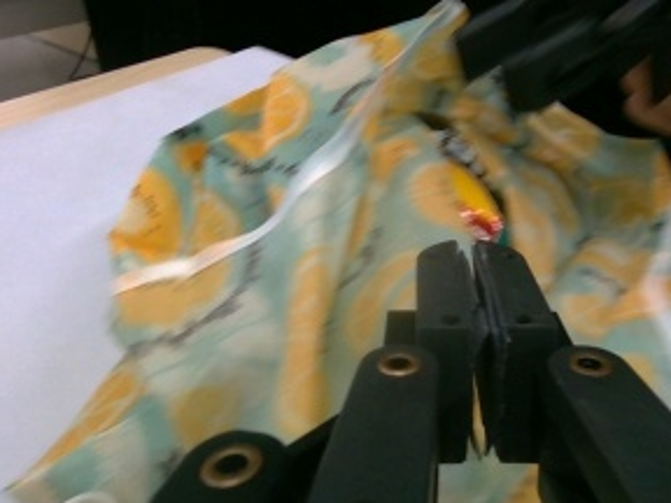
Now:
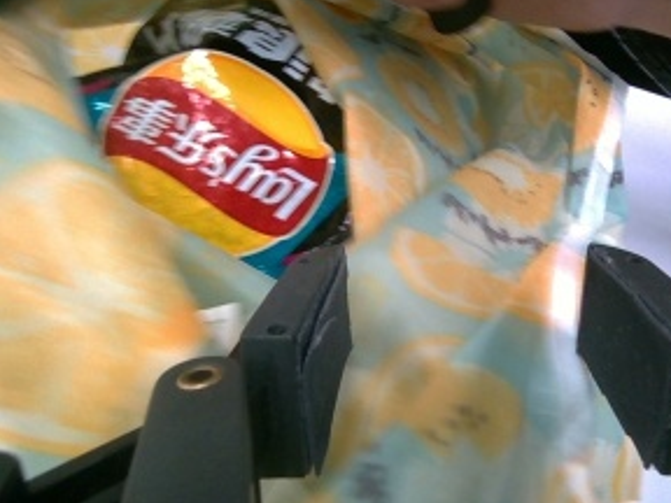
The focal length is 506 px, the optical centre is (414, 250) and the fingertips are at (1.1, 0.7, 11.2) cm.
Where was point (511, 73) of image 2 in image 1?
[602, 187]
